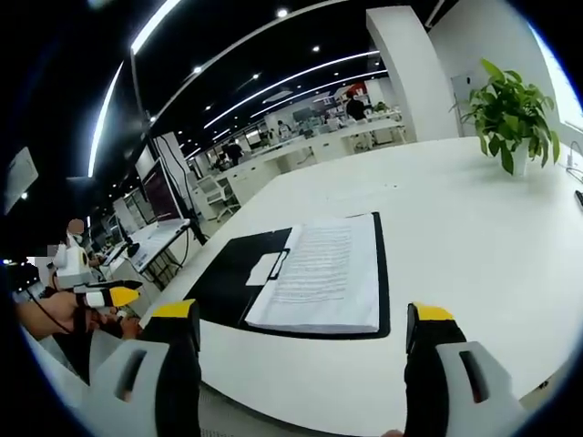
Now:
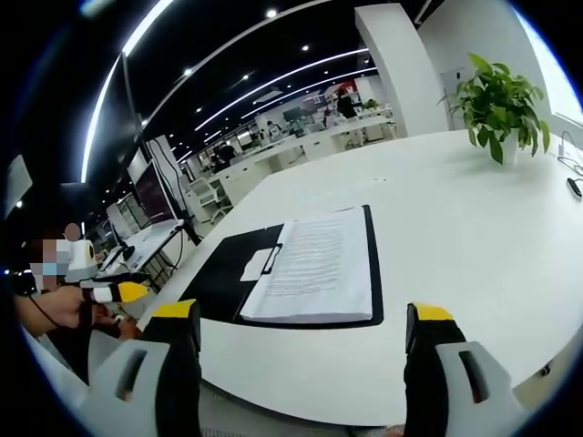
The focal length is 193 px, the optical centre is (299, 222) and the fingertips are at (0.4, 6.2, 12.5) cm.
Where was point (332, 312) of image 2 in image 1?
[339, 323]
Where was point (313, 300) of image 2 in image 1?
[321, 310]
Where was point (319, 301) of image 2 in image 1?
[326, 311]
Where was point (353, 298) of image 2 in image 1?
[360, 309]
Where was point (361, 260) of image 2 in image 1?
[369, 270]
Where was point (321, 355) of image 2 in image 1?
[325, 365]
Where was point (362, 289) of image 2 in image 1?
[369, 300]
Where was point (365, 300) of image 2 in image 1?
[373, 312]
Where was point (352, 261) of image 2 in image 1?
[361, 271]
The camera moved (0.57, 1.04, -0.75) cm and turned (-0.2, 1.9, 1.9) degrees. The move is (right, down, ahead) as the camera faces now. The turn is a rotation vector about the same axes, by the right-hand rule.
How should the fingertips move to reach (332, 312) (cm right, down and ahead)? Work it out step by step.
In image 1: (339, 323)
Lens distortion: too large to triangulate
Estimated depth ≈ 23.8 cm
Right of the camera ≈ 4.5 cm
Down from the camera ≈ 12.3 cm
Offset = (right, down, depth) - fingertips = (4.5, 12.3, 23.8) - (0.4, 6.2, 12.5) = (4.1, 6.1, 11.3) cm
Would the fingertips close on that exact spot? no
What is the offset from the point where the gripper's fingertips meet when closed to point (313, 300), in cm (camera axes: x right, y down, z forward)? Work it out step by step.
In image 1: (321, 310)
Lens distortion: small
Without the rotation = (321, 310) rotated by (0.2, -1.9, -1.9) degrees = (317, 308)
Disparity in y = 308 - 300 = 8 px, too small to triangulate
Estimated depth ≈ 27.1 cm
Right of the camera ≈ 2.2 cm
Down from the camera ≈ 11.8 cm
Offset = (right, down, depth) - fingertips = (2.2, 11.8, 27.1) - (0.4, 6.2, 12.5) = (1.8, 5.6, 14.6) cm
Would the fingertips close on that exact spot? no
